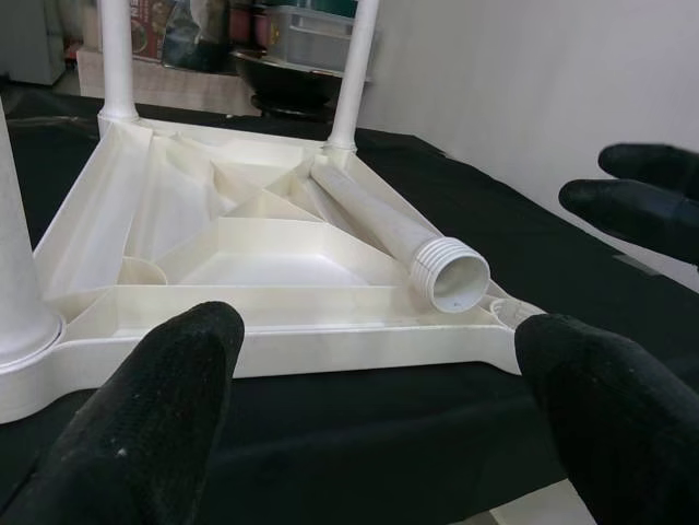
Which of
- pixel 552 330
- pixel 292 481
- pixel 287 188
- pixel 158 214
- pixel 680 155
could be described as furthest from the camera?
pixel 287 188

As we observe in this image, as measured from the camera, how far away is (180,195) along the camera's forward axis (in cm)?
47.0

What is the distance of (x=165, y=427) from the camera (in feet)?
0.205

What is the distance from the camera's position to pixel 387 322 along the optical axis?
33.6cm

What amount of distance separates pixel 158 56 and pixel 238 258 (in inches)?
44.47

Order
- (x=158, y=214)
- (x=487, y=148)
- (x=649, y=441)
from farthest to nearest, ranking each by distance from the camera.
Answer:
(x=487, y=148) → (x=158, y=214) → (x=649, y=441)

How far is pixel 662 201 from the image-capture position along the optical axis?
0.553ft

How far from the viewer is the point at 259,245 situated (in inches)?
15.63

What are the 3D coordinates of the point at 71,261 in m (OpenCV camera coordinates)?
(-0.190, -0.001, 0.299)

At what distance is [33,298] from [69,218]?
0.527 feet

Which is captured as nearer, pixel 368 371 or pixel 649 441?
pixel 649 441

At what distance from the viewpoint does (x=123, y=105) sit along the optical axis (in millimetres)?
571

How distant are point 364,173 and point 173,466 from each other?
566 millimetres

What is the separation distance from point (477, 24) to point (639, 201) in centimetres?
84.4

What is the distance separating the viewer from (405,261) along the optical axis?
332 mm

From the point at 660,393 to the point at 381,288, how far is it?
266 millimetres

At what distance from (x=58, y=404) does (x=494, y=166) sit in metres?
0.802

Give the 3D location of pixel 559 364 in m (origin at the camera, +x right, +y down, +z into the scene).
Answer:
(0.037, 0.018, 0.082)

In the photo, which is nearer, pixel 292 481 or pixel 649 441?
pixel 649 441

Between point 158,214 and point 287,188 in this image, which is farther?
point 287,188

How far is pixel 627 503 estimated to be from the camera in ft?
0.216

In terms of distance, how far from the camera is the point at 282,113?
115.9 centimetres

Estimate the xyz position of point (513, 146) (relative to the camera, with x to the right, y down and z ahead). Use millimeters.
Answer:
(293, -217, 821)
